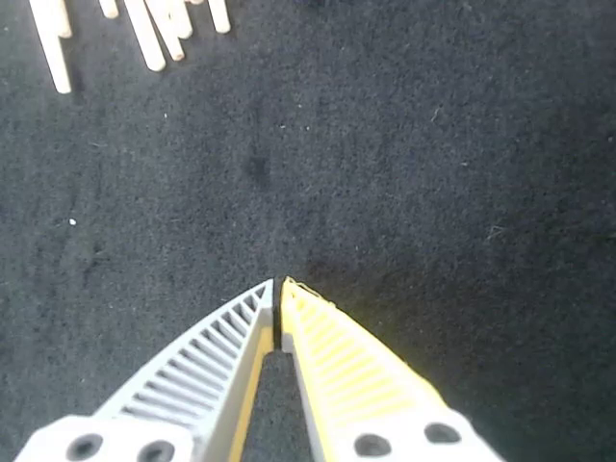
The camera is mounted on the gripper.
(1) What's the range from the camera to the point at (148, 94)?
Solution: Around 16.3 cm.
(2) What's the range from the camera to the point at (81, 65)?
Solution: Around 16.8 cm.
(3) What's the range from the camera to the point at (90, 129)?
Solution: Around 16.6 cm.
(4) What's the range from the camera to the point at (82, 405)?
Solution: Around 15.9 cm.
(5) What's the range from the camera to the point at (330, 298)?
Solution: Around 15.0 cm.
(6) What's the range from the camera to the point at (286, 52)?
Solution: Around 15.7 cm.
